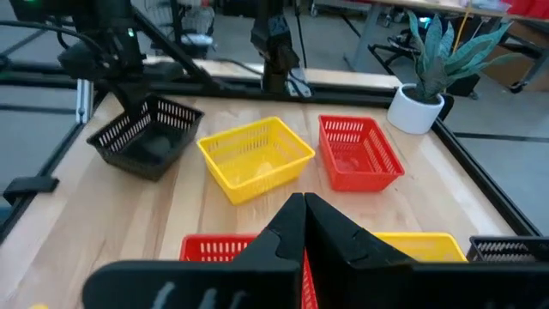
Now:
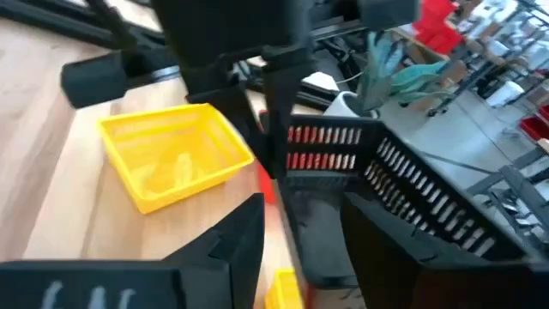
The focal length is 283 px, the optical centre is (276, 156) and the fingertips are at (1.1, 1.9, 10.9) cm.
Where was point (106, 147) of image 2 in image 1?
[205, 158]
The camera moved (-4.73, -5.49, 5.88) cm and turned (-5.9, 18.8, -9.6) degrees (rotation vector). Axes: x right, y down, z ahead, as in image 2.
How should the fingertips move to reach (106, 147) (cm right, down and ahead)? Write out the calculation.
Match in image 1: (205, 158)
Lens distortion: small
With the camera's turn undone = (205, 158) rotated by (5.9, -18.8, 9.6) degrees = (96, 104)
Disparity in y = 104 - 147 = -43 px
Pixels from centre = 104 - 156 = -52 px
Depth = (focal length * move down - pixels from centre * move ahead) / disparity = (283 * (-5.49) - (-52) * 5.88) / (-43) = (-1553.67 - (-305.76)) / (-43) = -1247.91 / (-43) = 29.0 cm
Right of the camera: about -17.6 cm
Down from the camera: about -0.9 cm
Offset = (right, down, depth) - fingertips = (-17.6, -0.9, 29.0) - (1.1, 1.9, 10.9) = (-18.7, -2.8, 18.1) cm
Between the fingers? no
